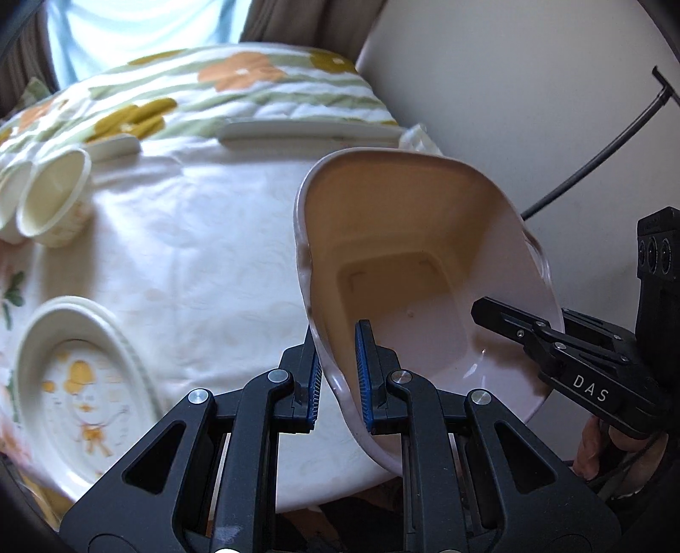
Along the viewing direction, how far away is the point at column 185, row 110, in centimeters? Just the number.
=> 51.4
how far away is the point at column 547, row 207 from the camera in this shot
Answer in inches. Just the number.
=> 17.4
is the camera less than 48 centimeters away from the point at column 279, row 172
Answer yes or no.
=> yes
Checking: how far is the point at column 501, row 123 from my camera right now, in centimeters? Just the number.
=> 49.7
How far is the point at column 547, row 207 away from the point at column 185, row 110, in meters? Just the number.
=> 0.915
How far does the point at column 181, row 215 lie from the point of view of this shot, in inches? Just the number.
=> 8.9
